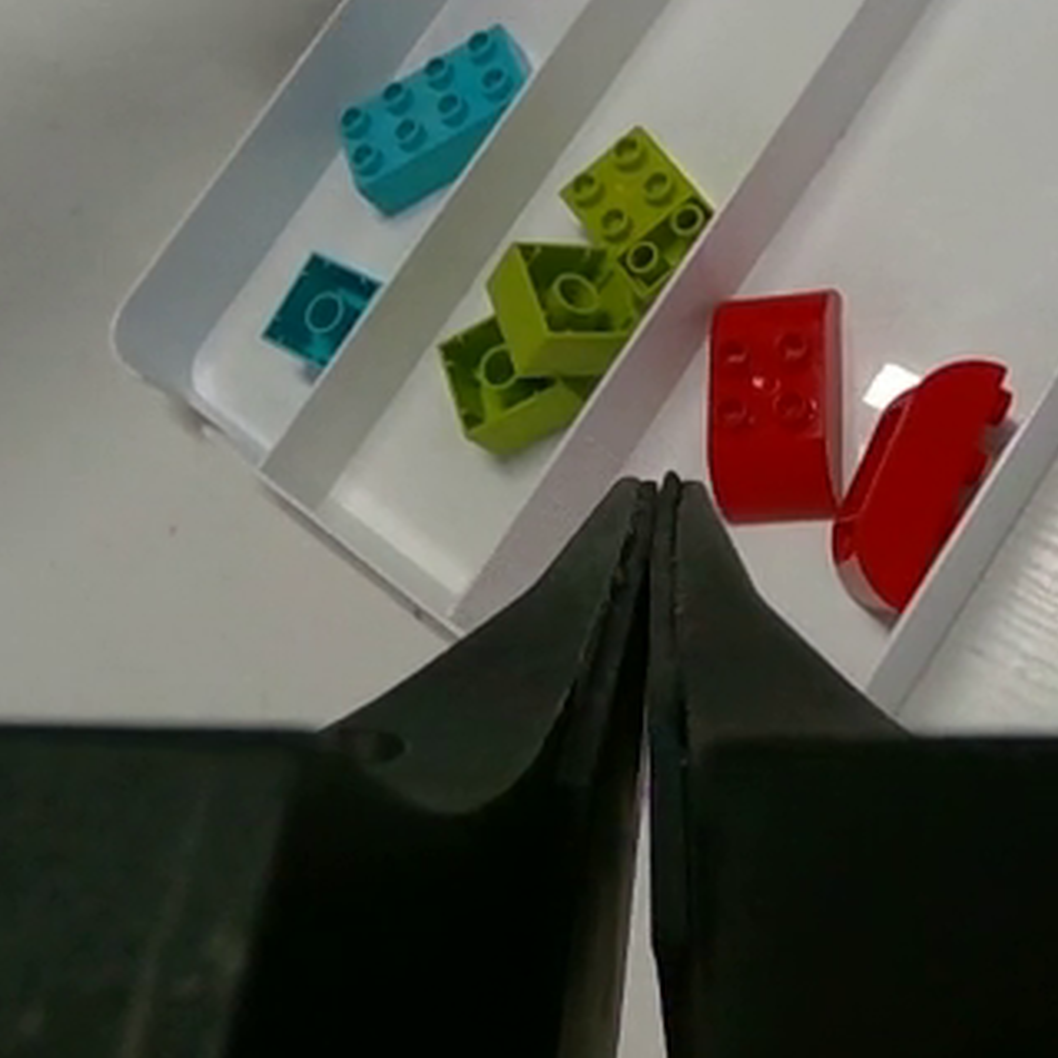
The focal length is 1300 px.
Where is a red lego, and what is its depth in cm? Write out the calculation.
Position in the image: (774, 399)
Endpoints: (774, 296), (774, 519)
Size in pixels = 519 − 296 = 223 px
Actual size ≈ 5.9 cm
Distance = focal length × actual size ÷ size in pixels = 1300 × 5.9 ÷ 223 = 34.4 cm
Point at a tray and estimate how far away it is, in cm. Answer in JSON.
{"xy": [960, 64], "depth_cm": 37.4}
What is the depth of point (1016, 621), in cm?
31.6
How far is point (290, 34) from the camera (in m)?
0.47
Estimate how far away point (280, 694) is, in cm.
37.8
